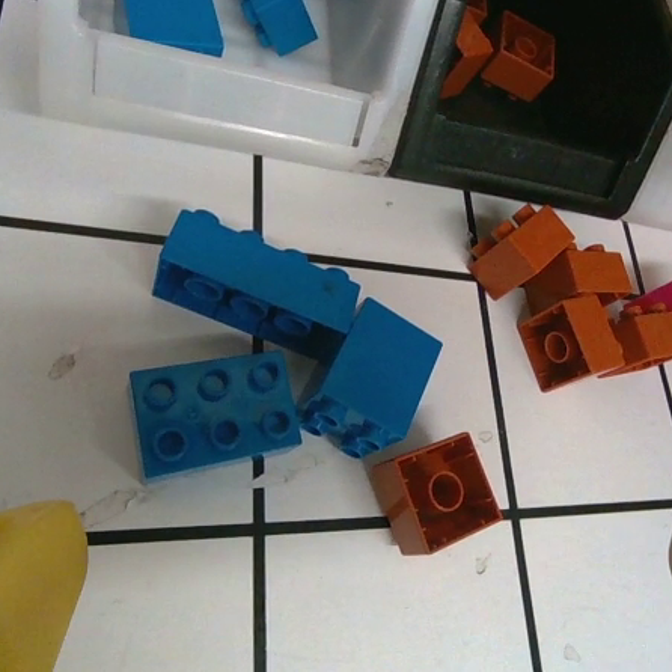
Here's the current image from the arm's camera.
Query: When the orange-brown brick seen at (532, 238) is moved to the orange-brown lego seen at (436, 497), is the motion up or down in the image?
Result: down
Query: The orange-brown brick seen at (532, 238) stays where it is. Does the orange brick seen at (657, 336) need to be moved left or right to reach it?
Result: left
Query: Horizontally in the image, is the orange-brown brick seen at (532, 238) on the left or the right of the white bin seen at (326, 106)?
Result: right
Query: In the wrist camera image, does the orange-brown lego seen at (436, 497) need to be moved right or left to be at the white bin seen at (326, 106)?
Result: left
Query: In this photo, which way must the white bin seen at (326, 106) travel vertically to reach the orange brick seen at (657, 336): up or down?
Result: down
